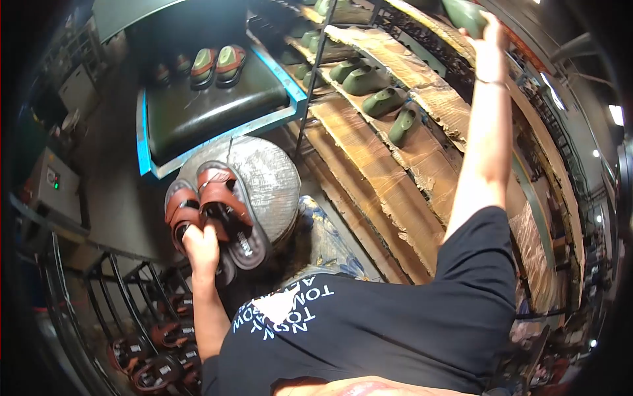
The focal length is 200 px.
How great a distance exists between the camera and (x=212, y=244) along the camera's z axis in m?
0.336

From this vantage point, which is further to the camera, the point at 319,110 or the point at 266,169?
the point at 319,110

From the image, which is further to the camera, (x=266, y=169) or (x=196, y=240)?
(x=266, y=169)

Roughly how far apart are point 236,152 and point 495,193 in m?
0.604

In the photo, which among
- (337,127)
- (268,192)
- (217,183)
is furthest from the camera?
(337,127)

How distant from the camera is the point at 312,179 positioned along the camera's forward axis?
1.242 metres

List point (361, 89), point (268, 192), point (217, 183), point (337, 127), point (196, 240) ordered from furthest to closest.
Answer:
point (337, 127)
point (361, 89)
point (268, 192)
point (217, 183)
point (196, 240)

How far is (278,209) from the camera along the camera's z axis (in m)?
0.486

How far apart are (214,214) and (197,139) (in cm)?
29.7

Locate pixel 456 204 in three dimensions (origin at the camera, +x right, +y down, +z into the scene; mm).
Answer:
(232, 19, 294)

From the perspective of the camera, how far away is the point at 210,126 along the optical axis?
1.814 ft

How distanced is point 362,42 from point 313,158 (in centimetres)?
76.9

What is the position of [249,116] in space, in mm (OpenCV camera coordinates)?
(-249, -266, 630)

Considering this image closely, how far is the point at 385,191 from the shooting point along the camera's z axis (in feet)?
2.526

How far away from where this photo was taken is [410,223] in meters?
0.748

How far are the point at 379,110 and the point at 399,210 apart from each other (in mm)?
383

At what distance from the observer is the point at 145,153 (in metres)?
0.439

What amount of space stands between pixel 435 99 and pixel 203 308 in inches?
28.74

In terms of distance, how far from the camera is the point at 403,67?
48.2cm

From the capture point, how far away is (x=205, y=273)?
306 millimetres

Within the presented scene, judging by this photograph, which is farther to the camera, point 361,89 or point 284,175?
point 361,89

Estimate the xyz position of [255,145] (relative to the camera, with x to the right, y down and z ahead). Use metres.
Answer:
(-0.189, -0.137, 0.546)

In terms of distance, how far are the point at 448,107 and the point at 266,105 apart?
0.584 meters
